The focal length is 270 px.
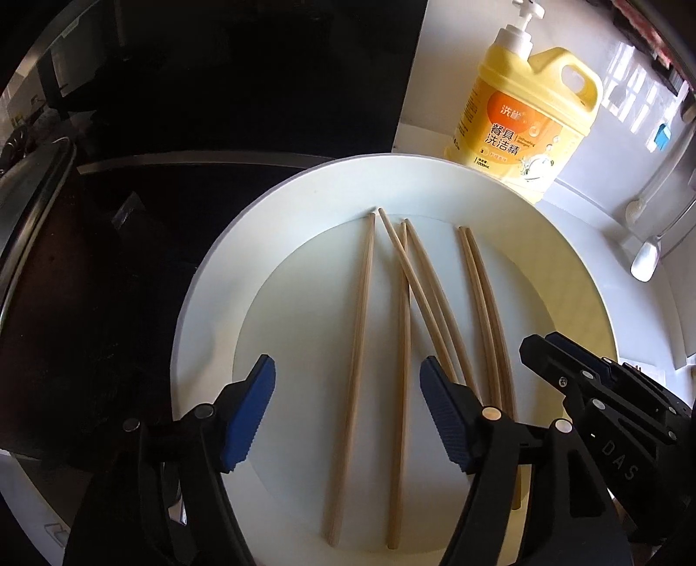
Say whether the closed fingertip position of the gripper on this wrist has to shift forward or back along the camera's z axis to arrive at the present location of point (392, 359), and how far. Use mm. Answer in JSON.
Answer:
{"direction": "forward", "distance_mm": 31}

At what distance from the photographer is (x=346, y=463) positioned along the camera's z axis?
0.129 m

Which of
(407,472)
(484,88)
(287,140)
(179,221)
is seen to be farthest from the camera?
(287,140)

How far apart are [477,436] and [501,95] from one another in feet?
0.830

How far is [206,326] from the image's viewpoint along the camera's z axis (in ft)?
0.396

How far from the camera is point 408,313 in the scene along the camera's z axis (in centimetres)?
17.5

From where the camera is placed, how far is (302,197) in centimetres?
16.2

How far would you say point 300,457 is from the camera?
129 millimetres

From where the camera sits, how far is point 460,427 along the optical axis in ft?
0.233

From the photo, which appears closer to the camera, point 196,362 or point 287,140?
point 196,362

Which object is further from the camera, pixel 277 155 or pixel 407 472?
pixel 277 155

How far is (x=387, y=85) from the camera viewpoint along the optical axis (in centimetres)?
18.5

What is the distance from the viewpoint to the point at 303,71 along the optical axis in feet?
0.590

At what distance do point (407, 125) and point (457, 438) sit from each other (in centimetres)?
33.4

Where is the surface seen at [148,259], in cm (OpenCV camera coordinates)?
(-14.1, -2.2, 14.9)

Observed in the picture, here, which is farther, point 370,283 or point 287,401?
point 370,283

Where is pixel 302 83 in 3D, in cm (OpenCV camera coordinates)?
(-4.3, -19.4, 19.2)

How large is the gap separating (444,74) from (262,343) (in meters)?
0.331

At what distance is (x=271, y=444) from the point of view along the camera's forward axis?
0.131m

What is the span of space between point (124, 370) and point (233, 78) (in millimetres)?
268

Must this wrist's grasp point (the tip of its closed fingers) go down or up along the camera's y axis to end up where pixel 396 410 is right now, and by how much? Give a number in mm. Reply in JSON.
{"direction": "down", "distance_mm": 37}

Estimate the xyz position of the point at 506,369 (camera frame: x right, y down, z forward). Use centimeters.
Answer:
(11.3, 5.6, 16.0)

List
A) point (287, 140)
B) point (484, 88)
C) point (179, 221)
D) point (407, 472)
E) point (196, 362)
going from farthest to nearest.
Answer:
point (287, 140)
point (179, 221)
point (484, 88)
point (407, 472)
point (196, 362)

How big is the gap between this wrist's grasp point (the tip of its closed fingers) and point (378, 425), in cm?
4.9

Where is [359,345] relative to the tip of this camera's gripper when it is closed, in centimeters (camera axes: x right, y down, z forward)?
(0.7, -0.2, 3.2)

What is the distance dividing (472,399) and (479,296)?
123 mm

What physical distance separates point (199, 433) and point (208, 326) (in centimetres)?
7.0
